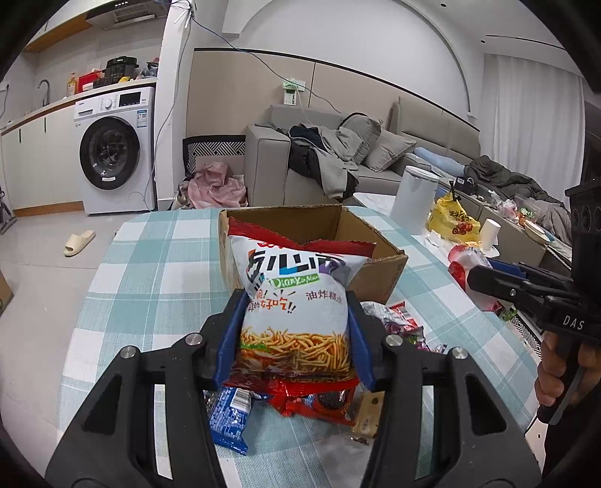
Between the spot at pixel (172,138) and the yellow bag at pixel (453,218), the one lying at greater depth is the spot at pixel (172,138).
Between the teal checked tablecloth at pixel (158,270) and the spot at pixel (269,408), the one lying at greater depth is the teal checked tablecloth at pixel (158,270).
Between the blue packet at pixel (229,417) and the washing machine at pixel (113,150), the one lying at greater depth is the washing machine.
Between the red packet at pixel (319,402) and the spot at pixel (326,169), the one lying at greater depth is the spot at pixel (326,169).
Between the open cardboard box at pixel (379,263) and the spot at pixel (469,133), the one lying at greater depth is the spot at pixel (469,133).
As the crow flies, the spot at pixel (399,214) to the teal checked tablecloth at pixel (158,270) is 38.0 in.
